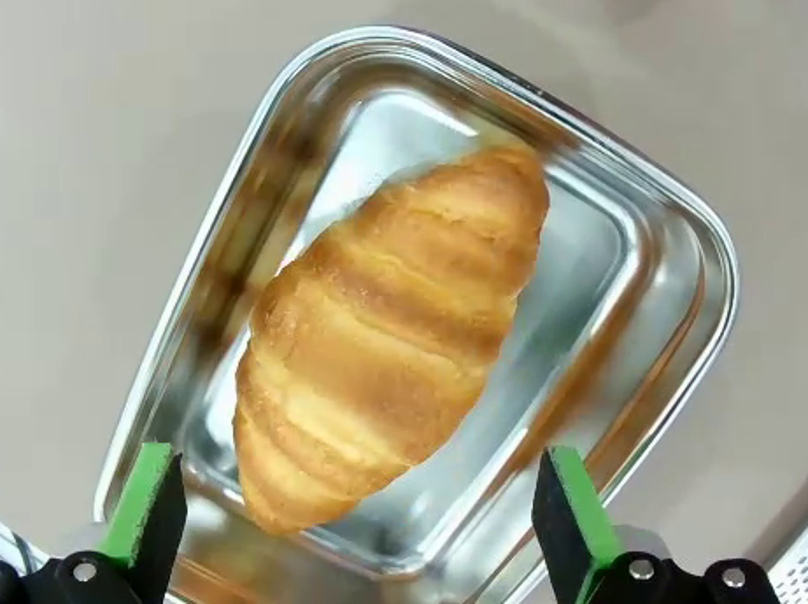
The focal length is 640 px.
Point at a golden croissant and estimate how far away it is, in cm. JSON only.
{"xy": [384, 326], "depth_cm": 16.6}
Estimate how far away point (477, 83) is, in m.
0.14
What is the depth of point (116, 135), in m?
0.20
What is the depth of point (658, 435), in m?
0.15
